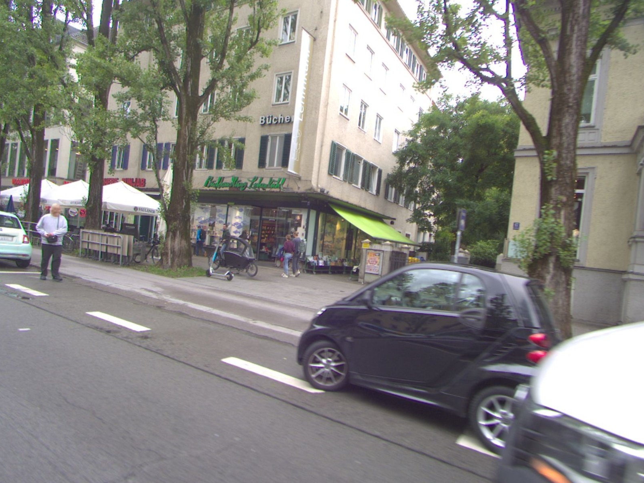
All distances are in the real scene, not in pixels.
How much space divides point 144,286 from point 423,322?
8363 millimetres

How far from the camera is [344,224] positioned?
2218 centimetres

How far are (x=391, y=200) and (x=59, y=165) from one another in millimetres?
26438

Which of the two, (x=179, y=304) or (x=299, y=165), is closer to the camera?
(x=179, y=304)

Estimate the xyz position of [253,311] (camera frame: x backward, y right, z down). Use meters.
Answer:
(-8.43, -1.45, 1.43)

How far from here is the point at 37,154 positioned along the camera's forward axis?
19890mm

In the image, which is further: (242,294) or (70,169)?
(70,169)

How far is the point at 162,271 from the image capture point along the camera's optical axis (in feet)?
43.7

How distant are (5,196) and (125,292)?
1950 centimetres

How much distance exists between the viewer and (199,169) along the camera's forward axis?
23.4m

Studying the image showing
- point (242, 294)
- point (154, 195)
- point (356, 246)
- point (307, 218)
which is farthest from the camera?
point (154, 195)

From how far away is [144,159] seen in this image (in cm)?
2612

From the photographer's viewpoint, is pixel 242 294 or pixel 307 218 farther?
pixel 307 218

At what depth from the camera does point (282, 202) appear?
19161mm

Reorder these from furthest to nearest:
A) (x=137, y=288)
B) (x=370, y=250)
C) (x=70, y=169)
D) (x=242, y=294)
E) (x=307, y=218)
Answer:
(x=70, y=169) > (x=307, y=218) > (x=370, y=250) > (x=242, y=294) > (x=137, y=288)

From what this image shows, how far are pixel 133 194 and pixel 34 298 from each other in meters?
13.5

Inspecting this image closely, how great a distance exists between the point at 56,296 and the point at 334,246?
1464cm

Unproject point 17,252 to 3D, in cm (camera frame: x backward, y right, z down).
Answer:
(-1087, -832, 29)

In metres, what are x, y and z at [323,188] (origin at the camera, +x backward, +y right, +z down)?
(-19.82, 0.11, -2.55)

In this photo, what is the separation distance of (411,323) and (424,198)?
1959 centimetres

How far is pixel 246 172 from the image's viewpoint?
69.3ft

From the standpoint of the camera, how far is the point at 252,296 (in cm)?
1028

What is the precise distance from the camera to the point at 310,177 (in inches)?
745
